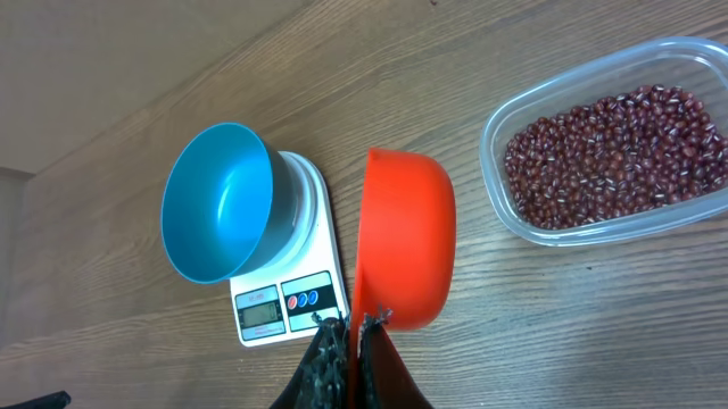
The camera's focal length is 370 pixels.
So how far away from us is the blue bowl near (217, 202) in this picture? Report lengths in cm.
Around 45.1 cm
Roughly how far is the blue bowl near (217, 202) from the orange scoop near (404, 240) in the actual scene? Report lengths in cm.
Around 40.5 cm
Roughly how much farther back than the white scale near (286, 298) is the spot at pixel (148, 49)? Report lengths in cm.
Around 14.1 cm
